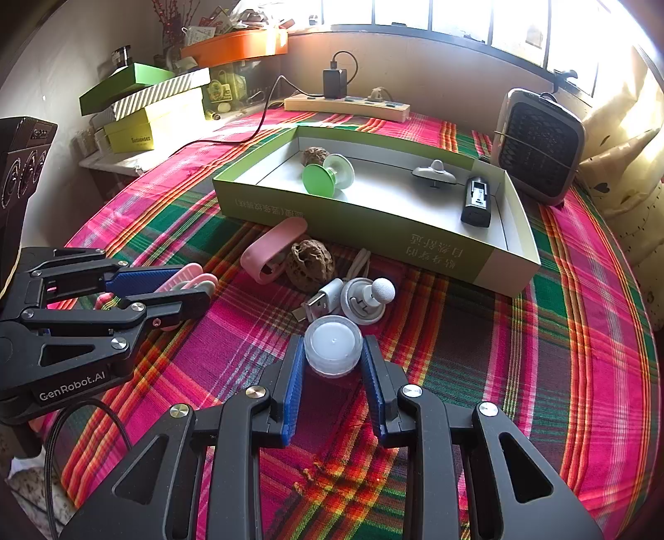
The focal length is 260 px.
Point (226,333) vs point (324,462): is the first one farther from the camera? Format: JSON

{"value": true}

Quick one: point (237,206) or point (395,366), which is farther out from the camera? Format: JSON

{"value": "point (237,206)"}

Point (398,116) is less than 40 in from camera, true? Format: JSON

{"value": true}

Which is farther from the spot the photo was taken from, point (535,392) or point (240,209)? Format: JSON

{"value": "point (240,209)"}

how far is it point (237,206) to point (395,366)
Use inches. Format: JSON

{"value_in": 6.4}

